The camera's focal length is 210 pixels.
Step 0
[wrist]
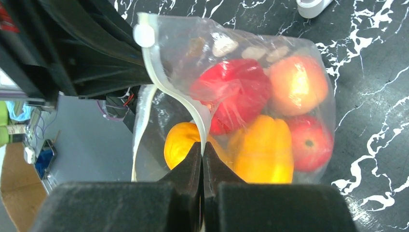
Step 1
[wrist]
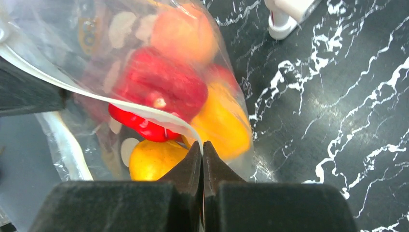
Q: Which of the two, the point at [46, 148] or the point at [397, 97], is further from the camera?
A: point at [46, 148]
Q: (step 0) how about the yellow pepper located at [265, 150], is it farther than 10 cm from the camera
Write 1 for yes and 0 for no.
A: 1
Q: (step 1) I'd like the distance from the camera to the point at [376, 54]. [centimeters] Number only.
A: 30.6
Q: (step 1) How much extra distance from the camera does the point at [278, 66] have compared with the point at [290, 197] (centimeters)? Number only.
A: 31.6
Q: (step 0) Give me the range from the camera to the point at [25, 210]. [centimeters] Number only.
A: 111.3
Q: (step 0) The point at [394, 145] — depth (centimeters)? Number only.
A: 26.5
